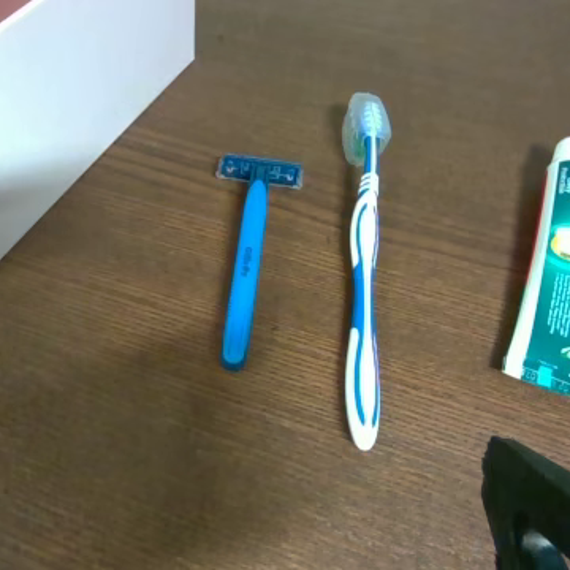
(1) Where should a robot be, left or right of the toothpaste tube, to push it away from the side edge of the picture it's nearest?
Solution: Right
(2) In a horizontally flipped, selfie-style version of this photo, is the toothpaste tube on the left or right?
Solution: Left
